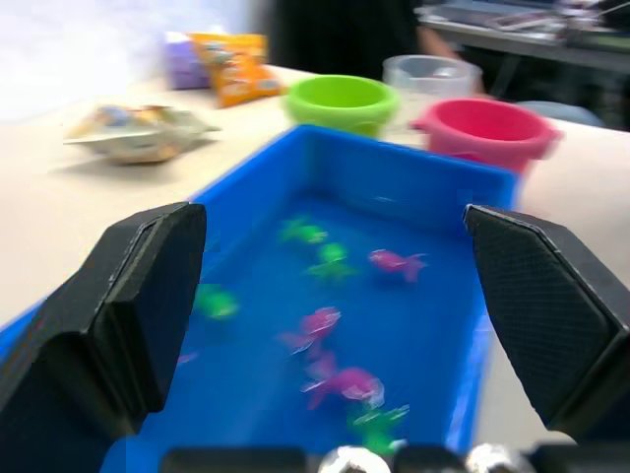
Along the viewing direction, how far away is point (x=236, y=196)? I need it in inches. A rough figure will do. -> 11 in
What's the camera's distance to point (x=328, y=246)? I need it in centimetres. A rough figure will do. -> 31 cm
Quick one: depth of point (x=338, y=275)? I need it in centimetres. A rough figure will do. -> 28 cm
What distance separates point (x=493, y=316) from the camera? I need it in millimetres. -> 86 mm
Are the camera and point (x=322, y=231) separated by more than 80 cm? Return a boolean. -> false
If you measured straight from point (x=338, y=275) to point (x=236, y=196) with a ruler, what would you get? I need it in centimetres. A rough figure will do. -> 9 cm
